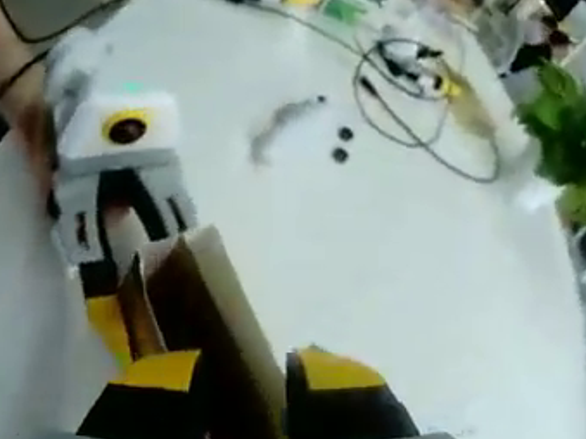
direct distance the mask box seen at x=220, y=343–pixel x=374, y=99 = 559mm
the mask box seen at x=220, y=343 vs the white table seen at x=420, y=275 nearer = the mask box
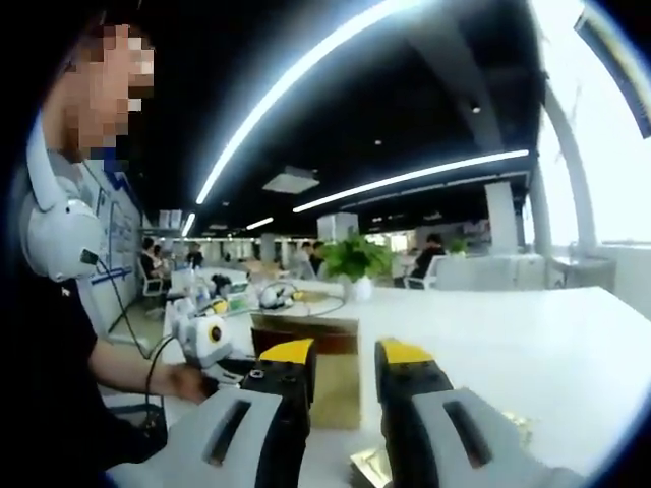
direct distance the potted plant seen at x=353, y=266–the mask box seen at x=336, y=391 = 758mm
pixel x=510, y=344 vs the mask box seen at x=336, y=391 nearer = the mask box seen at x=336, y=391
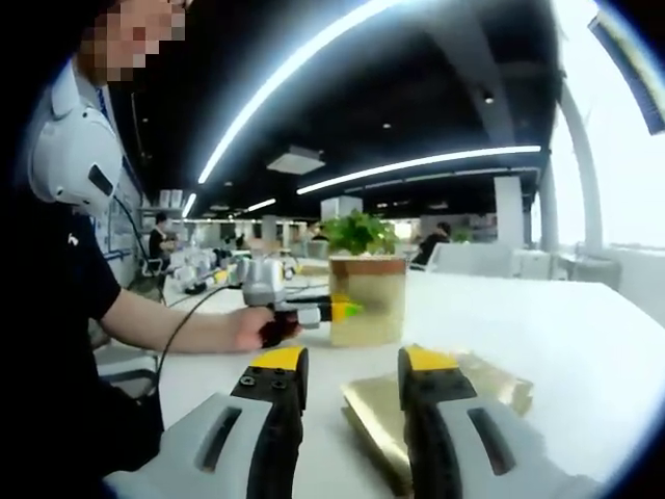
direct distance the gold packet seen at x=380, y=409–the potted plant seen at x=358, y=231 = 864mm
the gold packet seen at x=380, y=409 vs the potted plant seen at x=358, y=231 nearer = the gold packet
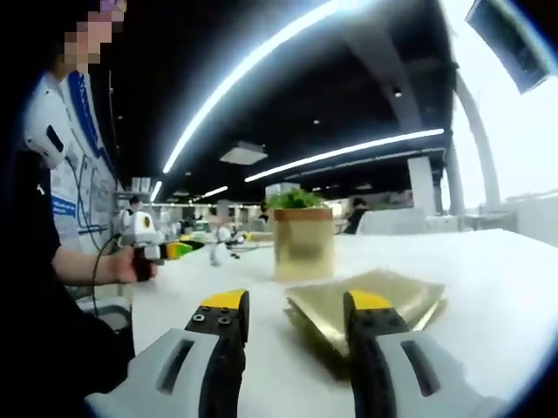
direct distance the upright gold mask box seen at x=302, y=240–pixel x=356, y=98 = 3123mm
pixel x=259, y=52 vs the upright gold mask box seen at x=302, y=240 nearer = the upright gold mask box seen at x=302, y=240
